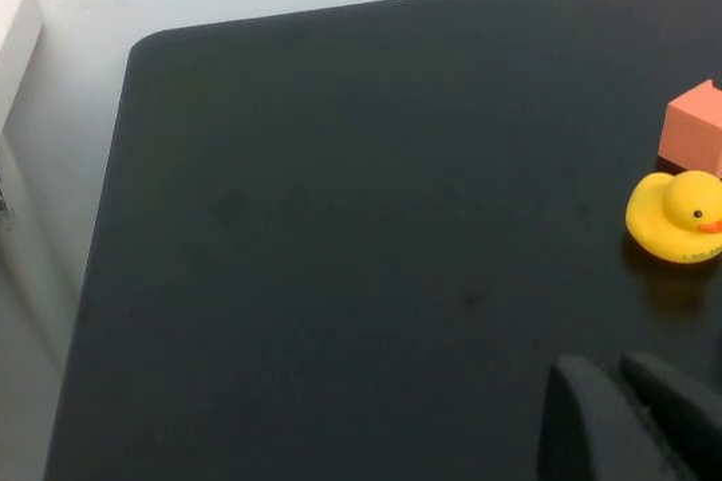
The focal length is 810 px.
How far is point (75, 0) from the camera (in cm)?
68.7
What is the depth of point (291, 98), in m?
0.597
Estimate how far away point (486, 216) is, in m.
0.472
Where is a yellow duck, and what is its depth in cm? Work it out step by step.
Position in the image: (671, 220)
Opposite edges: (673, 176), (673, 261)
Size in the image = 261 - 176 = 85 px
Physical size ≈ 4.5 cm
Distance = focal length × physical size / size in the image = 810 × 4.5 / 85 = 42.9 cm
